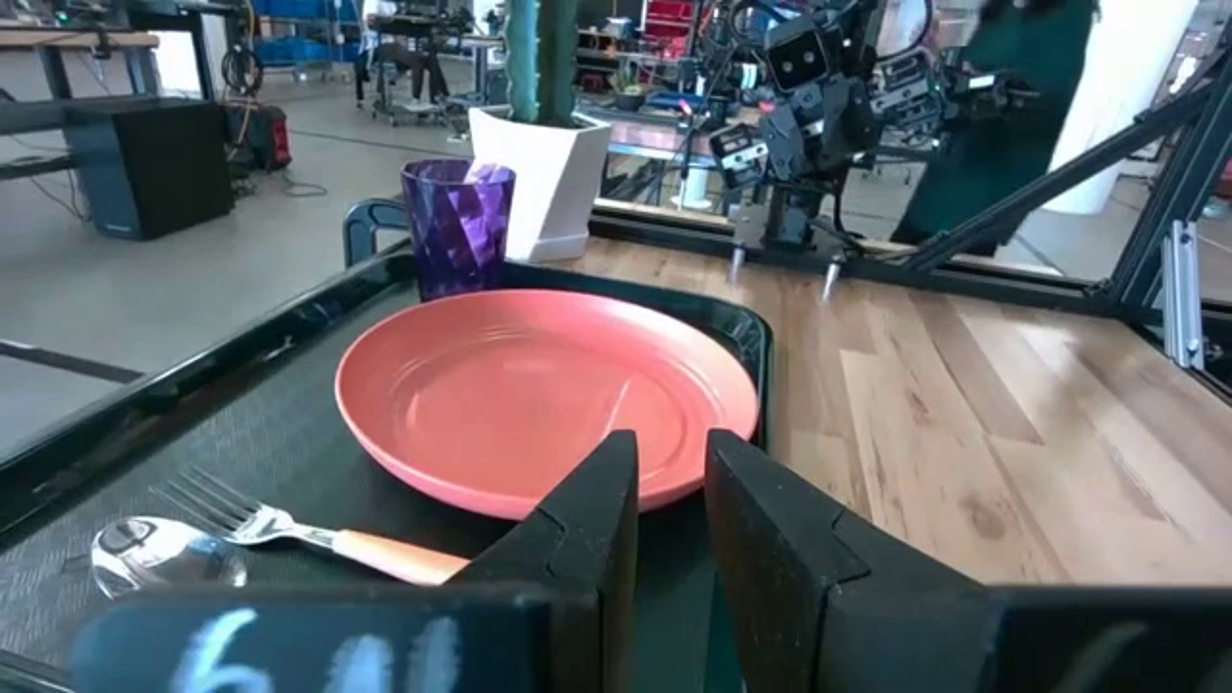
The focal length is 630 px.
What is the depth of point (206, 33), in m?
4.168
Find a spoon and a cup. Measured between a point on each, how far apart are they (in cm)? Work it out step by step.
Spoon: pixel (151, 551), depth ≈ 24.5 cm
Cup: pixel (459, 191), depth ≈ 46.2 cm
Offset in the image plane ≈ 21.0 cm
Depth offset = 46.2 − 24.5 = 21.7 cm
Total distance = √(offset in the image plane² + depth offset²) = √(21.0² + 21.7²) = 30.2 cm
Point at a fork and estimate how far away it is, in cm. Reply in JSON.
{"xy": [251, 522], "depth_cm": 28.7}
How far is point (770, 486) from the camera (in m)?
0.082
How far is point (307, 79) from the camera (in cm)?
591.3
